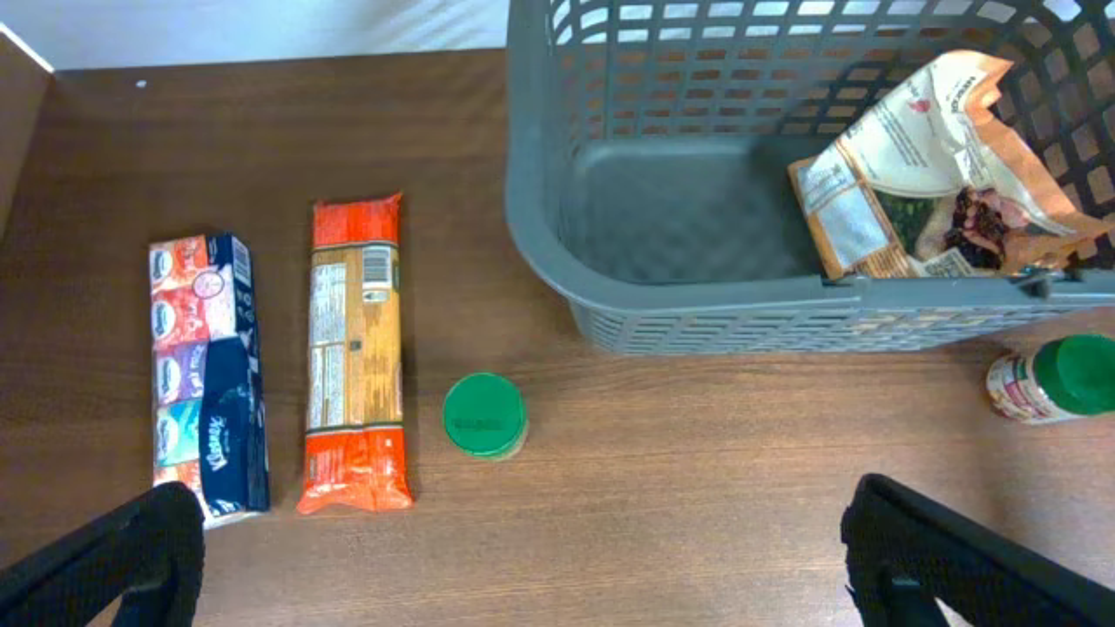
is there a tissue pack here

yep

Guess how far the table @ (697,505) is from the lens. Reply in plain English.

I'd estimate 50.6 centimeters.

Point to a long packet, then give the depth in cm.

(358,357), 52.1 centimeters

